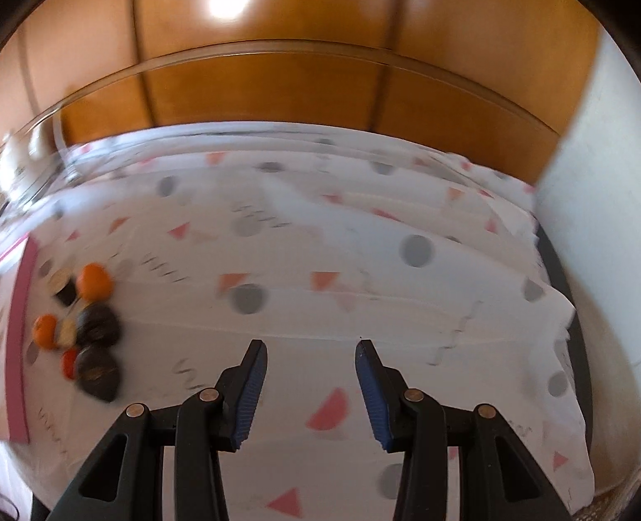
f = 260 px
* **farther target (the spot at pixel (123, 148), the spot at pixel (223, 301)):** the spot at pixel (123, 148)
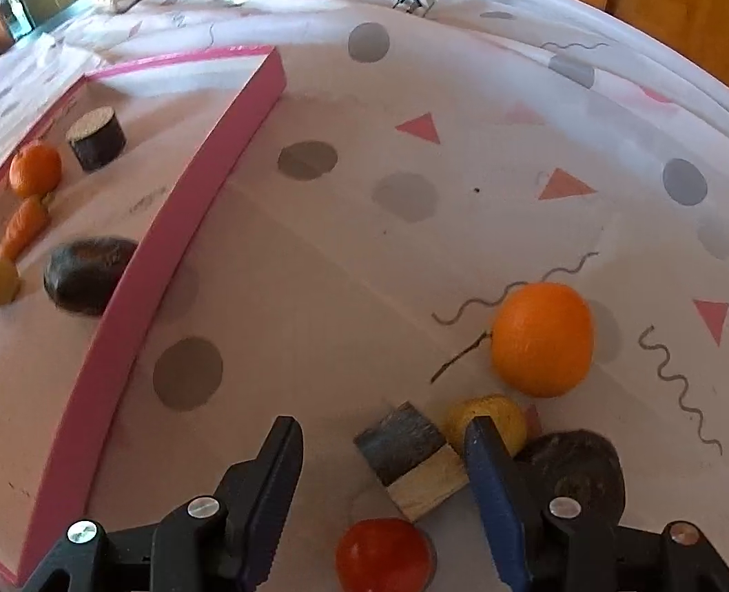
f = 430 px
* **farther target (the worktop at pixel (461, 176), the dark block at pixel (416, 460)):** the worktop
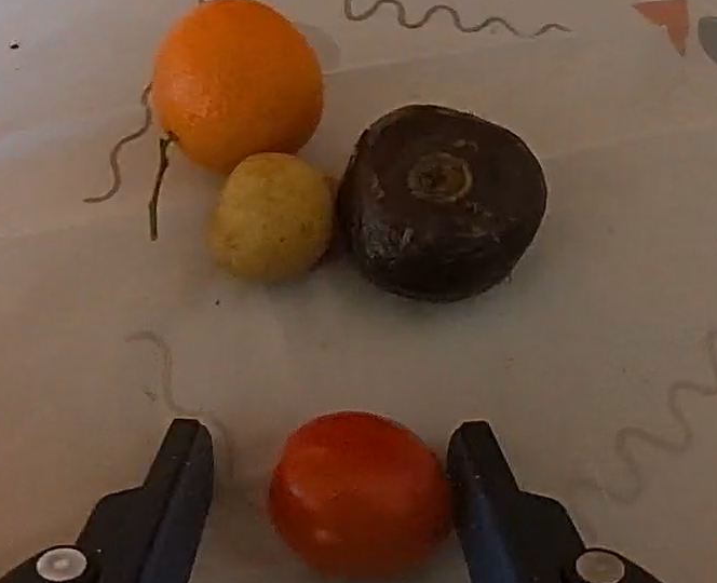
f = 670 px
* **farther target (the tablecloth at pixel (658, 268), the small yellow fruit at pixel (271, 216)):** the tablecloth
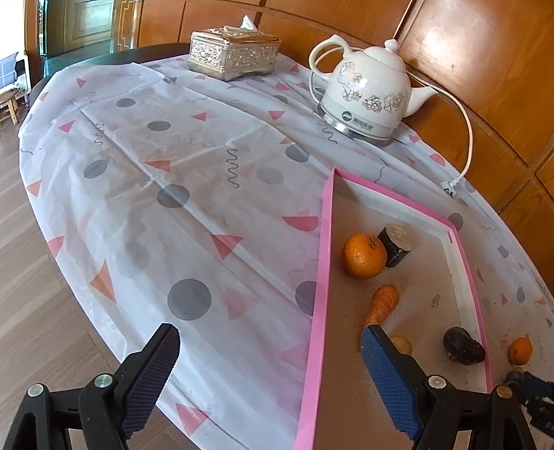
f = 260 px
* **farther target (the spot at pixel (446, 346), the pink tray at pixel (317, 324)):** the spot at pixel (446, 346)
